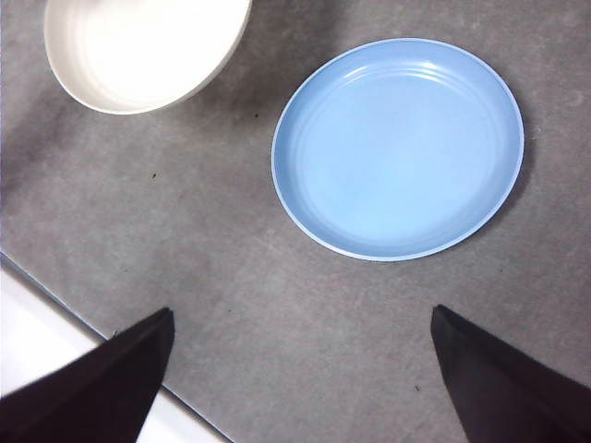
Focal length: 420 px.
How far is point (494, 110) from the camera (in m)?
0.333
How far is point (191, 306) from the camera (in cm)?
36.8
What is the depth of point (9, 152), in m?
0.498
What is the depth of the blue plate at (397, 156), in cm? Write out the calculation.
Actual size ~ 19.7 cm
Edges: (272, 149), (523, 149)
Apparent size = 523 - 272 = 251 px
Depth = focal length * actual size / apparent size = 420 * 19.7 / 251 = 33.0 cm
